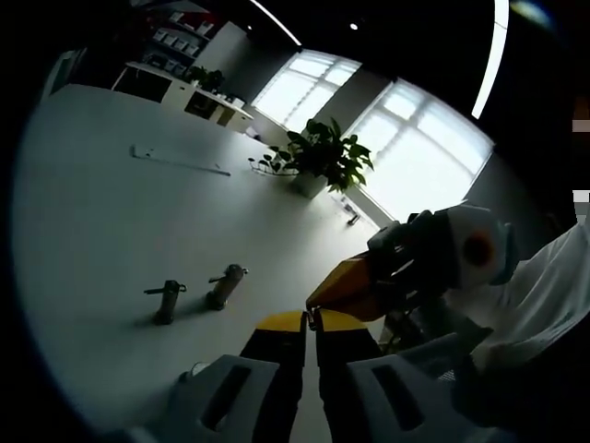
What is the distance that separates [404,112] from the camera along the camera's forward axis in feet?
7.02

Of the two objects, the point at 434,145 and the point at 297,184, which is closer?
the point at 297,184

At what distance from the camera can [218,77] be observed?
2.50 m

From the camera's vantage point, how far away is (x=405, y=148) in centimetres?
218.2

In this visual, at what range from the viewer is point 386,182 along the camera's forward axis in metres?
2.32

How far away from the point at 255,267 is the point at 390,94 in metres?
3.04

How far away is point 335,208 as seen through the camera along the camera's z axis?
110.4 centimetres

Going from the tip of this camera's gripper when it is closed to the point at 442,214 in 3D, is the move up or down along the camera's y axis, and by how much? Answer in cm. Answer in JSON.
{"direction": "up", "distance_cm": 6.8}

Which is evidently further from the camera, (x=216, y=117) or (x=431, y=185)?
(x=216, y=117)

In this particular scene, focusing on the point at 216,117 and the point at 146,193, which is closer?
the point at 146,193

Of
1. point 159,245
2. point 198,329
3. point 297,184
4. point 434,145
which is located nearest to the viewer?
point 198,329

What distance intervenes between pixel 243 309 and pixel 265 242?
17.4cm

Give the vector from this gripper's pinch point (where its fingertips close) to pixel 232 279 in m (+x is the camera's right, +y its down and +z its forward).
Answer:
(-0.078, -0.005, 0.065)

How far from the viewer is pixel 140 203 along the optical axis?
8.52 inches

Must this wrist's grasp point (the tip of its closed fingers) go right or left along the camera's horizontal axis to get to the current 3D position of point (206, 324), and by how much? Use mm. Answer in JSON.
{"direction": "left", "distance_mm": 114}

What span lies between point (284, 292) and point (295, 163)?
0.58 meters

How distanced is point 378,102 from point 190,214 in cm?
294.9

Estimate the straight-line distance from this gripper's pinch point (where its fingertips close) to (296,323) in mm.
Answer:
25

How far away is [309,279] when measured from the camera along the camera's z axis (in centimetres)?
38.4

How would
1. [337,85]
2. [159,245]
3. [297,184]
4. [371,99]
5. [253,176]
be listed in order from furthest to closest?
[337,85], [371,99], [297,184], [253,176], [159,245]

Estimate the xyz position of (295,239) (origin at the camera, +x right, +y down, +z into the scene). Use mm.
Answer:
(-29, 33, 479)

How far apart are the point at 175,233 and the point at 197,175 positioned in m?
0.21

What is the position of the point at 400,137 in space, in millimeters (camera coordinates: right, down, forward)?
(1240, -1179, 2201)

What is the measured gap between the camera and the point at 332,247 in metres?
0.60

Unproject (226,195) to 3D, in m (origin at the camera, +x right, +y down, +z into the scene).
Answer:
(-0.186, -0.070, 0.420)

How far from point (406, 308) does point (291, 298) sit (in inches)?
8.08

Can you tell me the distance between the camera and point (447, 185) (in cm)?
193.6
